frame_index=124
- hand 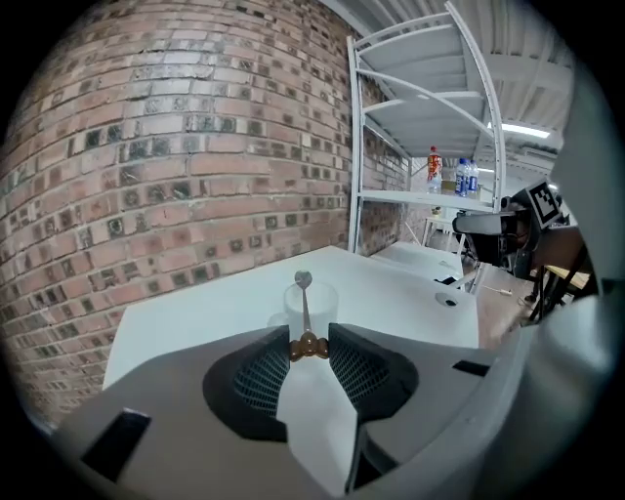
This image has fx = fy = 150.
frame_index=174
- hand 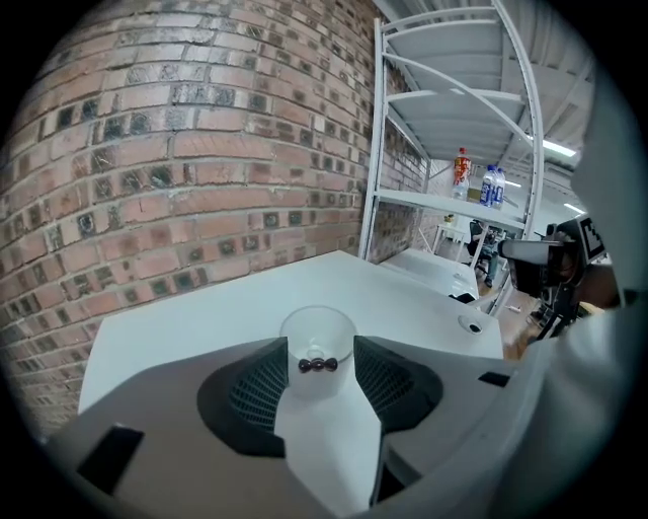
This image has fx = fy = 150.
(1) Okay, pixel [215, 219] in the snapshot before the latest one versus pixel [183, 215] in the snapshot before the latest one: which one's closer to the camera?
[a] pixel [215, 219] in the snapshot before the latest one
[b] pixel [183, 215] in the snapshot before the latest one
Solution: b
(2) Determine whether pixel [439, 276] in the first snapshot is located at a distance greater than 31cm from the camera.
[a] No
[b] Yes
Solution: b
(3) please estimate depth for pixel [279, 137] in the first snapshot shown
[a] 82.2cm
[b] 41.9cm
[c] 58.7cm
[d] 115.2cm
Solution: b
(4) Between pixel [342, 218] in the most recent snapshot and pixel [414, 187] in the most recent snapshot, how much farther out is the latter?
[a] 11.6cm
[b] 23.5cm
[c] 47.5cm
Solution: c
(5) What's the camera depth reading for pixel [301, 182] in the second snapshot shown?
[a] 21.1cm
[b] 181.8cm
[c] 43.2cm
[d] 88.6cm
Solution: c
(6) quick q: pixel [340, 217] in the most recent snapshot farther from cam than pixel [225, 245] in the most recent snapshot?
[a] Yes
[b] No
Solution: a
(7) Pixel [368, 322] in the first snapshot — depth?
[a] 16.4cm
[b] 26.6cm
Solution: b
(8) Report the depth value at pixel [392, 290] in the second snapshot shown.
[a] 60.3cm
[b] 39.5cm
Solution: b
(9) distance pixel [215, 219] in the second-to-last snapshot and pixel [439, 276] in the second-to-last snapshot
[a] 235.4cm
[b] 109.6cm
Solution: b
